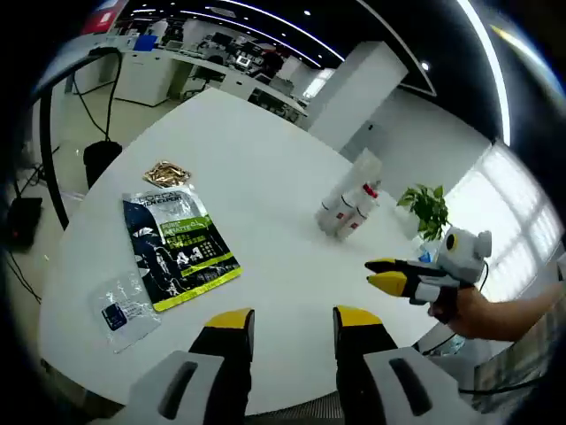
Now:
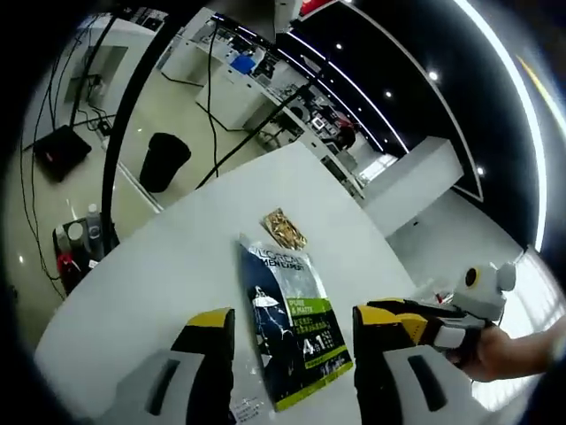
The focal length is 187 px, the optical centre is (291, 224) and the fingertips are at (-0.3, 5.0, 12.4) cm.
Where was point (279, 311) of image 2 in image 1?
[153, 235]
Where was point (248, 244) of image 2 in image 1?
[130, 198]
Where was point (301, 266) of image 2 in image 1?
[178, 197]
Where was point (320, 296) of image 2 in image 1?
[200, 214]
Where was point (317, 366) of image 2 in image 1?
[194, 273]
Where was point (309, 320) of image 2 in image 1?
[184, 237]
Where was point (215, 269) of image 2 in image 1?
[107, 224]
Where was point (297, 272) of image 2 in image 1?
[174, 202]
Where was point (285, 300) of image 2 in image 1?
[158, 226]
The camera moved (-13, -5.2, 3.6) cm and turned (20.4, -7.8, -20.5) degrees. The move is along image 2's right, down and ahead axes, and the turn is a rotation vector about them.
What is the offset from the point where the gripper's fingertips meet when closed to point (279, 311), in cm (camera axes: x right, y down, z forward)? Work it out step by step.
In image 1: (153, 235)
Lens distortion: too large to triangulate
Depth by eye ≈ 15.3 cm
Right of the camera ≈ -1.0 cm
Down from the camera ≈ 7.7 cm
Offset = (right, down, depth) − fingertips = (-1.0, 7.7, 15.3) − (-0.3, 5.0, 12.4) = (-0.7, 2.7, 2.9) cm
Between the fingers? no
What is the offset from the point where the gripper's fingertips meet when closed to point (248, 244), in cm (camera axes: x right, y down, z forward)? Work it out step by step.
In image 1: (130, 198)
Lens distortion: too large to triangulate
Depth by eye ≈ 18.0 cm
Right of the camera = (x − centre x) × depth / focal length = (248 − 291) × 18.0 / 187 = -4.1 cm
Down from the camera = (y − centre y) × depth / focal length = (244 − 224) × 18.0 / 187 = 1.9 cm
Offset = (right, down, depth) − fingertips = (-4.1, 1.9, 18.0) − (-0.3, 5.0, 12.4) = (-3.8, -3.1, 5.6) cm
Between the fingers? no
